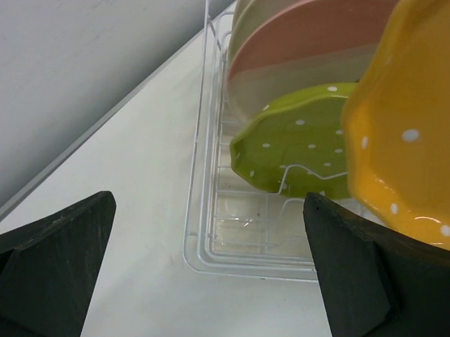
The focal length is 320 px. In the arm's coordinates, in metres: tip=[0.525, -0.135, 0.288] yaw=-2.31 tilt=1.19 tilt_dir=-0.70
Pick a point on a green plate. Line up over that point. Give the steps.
Green plate: pixel (288, 153)
Spot straight below the gripper: (234, 239)
Gap right in the picture ≈ 0.058 m
Gap up in the picture ≈ 0.072 m
Picture right, in the arm's axes = (cos(yaw), sin(yaw)) = (cos(-2.31), sin(-2.31)) = (-0.674, -0.739)
Picture up, in the arm's axes = (-sin(yaw), cos(yaw)) = (0.739, -0.674)
Move = gap right · picture right + gap up · picture up = 0.058 · (-0.674, -0.739) + 0.072 · (0.739, -0.674) = (0.014, -0.091) m
New position = tip + move = (0.525, -0.135) + (0.014, -0.091) = (0.539, -0.226) m
Distance to move = √(0.014² + (-0.091)²) = 0.092 m
Lined up before moving (within 0.02 m)? 0.092 ≥ 0.02, so no
